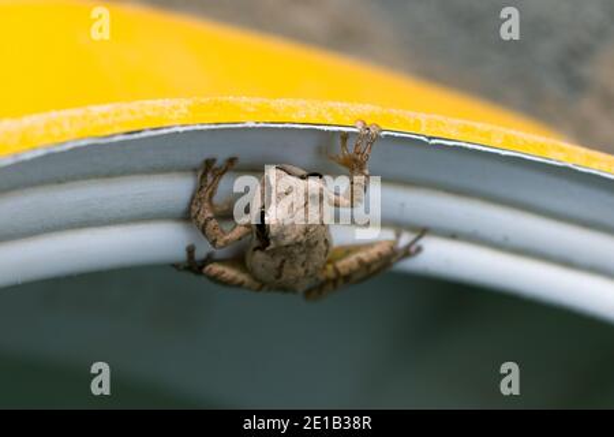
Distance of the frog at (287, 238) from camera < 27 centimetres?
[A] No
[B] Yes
[B] Yes
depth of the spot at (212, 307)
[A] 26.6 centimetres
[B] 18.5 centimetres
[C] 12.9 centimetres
[B] 18.5 centimetres
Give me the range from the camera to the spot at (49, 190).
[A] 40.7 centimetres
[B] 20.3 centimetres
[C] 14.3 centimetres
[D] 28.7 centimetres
[C] 14.3 centimetres
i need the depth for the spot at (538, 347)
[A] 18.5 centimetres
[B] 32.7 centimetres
[A] 18.5 centimetres
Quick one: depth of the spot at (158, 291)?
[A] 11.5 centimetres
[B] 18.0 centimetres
[B] 18.0 centimetres
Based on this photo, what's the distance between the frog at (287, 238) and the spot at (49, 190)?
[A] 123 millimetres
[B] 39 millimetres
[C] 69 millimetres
[B] 39 millimetres
